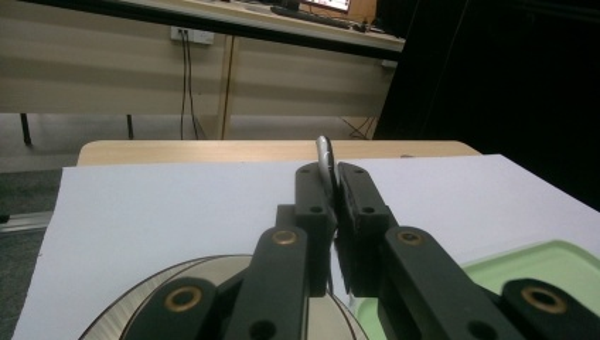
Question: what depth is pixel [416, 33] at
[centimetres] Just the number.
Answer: 133.8

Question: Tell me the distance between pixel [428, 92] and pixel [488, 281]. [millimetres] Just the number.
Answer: 1319

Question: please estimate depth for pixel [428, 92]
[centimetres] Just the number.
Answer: 147.9

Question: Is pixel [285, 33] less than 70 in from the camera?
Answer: yes

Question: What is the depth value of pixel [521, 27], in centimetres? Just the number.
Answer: 118.4

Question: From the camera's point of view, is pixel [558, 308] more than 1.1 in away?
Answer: yes

